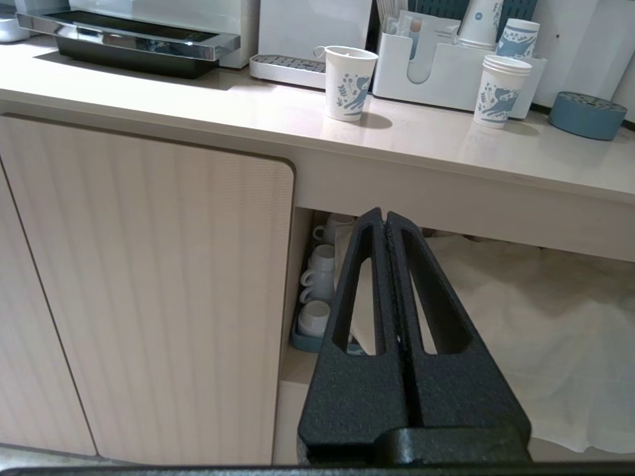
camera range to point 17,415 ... 97.5cm.
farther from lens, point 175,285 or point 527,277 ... Point 527,277.
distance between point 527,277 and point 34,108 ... 84.5cm.
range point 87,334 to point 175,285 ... 22.6cm.
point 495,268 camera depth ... 82.8cm.
